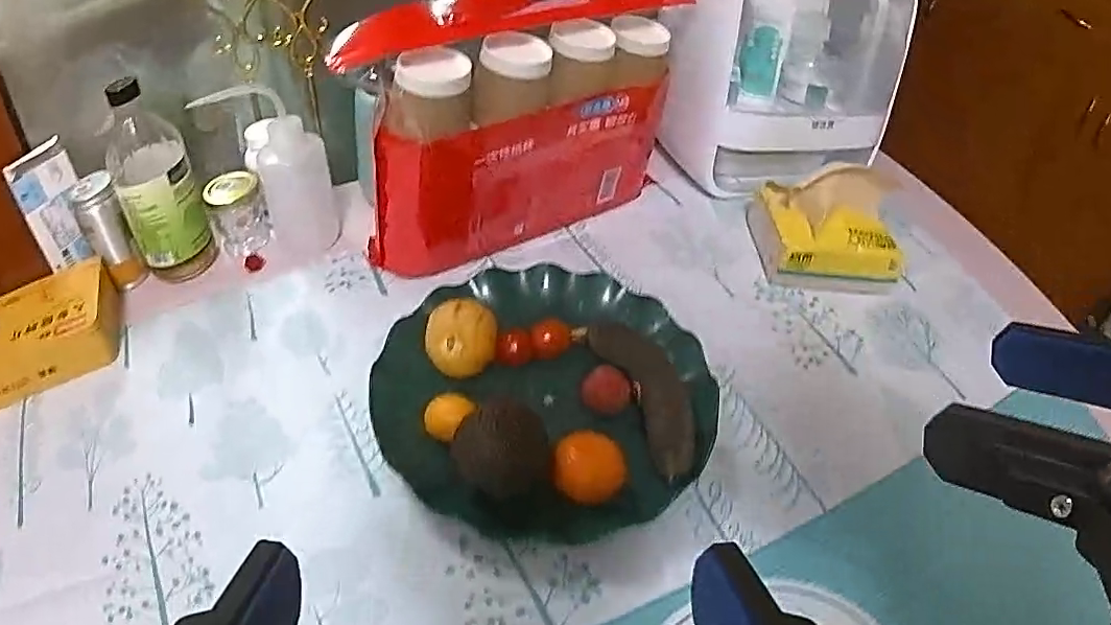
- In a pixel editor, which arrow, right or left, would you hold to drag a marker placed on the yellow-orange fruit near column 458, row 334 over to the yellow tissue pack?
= right
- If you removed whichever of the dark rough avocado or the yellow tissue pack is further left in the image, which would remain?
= the yellow tissue pack
